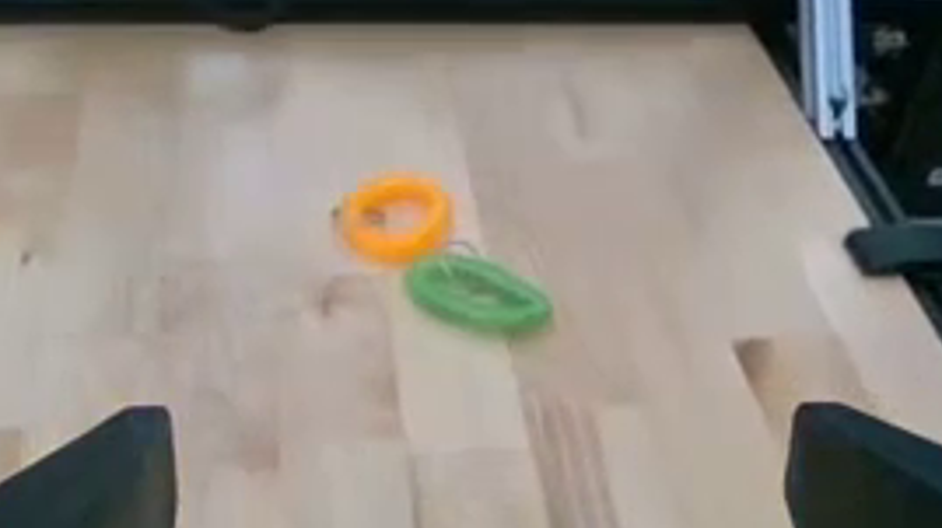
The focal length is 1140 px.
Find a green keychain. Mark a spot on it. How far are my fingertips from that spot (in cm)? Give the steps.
Where the fingertips would meet: at (471, 444), depth ≈ 11.0 cm
Green keychain: at (463, 288), depth ≈ 47.5 cm
Ahead = object depth - fingertip depth = 47.5 - 11.0 = 36.5 cm
Right of the fingertips ≈ 3.1 cm
Down from the fingertips ≈ -0.1 cm
Distance = √(ahead² + right² + down²) = √(36.5² + 3.1² + (-0.1)²) = 36.6 cm
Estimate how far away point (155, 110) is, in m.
0.56
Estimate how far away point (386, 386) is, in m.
0.44
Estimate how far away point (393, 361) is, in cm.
44.6
